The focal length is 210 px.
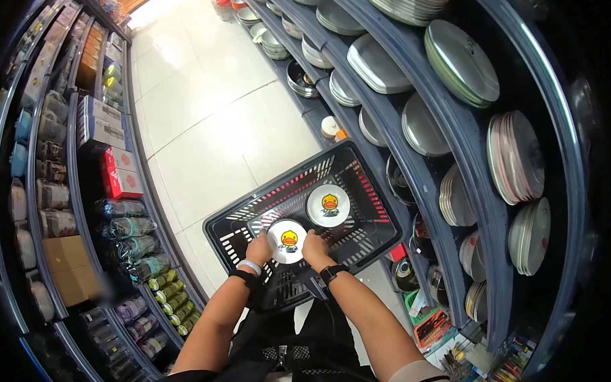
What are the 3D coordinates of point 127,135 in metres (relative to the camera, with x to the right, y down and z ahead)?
(-1.276, -0.389, 1.019)

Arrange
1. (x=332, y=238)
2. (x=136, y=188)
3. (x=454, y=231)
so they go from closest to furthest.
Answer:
(x=454, y=231)
(x=332, y=238)
(x=136, y=188)

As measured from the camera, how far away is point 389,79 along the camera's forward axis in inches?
20.12

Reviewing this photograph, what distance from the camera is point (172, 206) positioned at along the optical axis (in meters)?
1.181

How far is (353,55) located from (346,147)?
0.281 metres

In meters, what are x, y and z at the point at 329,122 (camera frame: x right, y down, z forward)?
(0.125, -0.350, 1.008)

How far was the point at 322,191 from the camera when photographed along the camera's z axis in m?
0.642

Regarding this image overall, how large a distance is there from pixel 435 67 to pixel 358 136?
1.747ft

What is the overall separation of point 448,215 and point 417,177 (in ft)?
0.495

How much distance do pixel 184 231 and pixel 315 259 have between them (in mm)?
1066

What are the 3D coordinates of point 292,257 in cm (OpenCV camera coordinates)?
(-3.8, 20.5, 60.6)

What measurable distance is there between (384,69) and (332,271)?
0.596 meters

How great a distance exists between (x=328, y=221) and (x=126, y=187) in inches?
45.32

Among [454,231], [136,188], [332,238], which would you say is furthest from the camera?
[136,188]

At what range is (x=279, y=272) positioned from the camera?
28.44 inches

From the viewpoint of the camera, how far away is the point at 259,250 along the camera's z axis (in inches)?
19.60

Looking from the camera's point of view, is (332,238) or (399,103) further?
(332,238)

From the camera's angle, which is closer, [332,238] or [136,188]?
[332,238]

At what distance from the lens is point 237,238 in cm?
61.5

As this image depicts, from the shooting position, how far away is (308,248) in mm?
533

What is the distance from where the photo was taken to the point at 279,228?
0.634 metres

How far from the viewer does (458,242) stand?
21.49 inches
